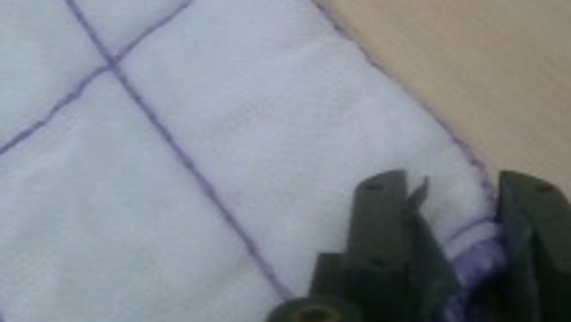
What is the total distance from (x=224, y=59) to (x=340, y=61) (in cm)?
2.6

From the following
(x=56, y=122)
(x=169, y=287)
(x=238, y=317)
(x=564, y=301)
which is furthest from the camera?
(x=56, y=122)

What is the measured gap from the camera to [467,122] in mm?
123

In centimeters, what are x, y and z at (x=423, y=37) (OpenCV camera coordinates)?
(3.1, -2.8, 13.3)

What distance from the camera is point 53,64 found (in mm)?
152

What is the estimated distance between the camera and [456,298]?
0.269 ft

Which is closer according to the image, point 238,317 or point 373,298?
point 373,298

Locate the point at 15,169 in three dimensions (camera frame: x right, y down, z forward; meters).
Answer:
(-0.057, 0.002, 0.143)

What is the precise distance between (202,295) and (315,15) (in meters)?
0.067

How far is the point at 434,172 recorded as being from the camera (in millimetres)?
94

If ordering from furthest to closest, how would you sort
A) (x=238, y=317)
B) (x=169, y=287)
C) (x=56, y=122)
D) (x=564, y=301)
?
(x=56, y=122), (x=169, y=287), (x=238, y=317), (x=564, y=301)

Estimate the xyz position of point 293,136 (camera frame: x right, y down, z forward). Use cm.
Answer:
(0.2, -0.5, 12.7)

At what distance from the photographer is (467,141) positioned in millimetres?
121

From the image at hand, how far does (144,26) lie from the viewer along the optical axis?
0.492 feet

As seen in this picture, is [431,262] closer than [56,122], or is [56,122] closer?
[431,262]

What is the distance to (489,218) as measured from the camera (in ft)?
0.290

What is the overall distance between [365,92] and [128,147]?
0.172 feet

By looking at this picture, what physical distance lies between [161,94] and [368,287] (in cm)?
8.4

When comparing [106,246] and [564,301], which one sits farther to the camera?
[106,246]

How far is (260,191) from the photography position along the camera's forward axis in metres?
0.125

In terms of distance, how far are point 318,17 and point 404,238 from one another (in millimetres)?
76

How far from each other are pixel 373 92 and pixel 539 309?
6.7 cm

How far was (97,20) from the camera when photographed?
154 mm
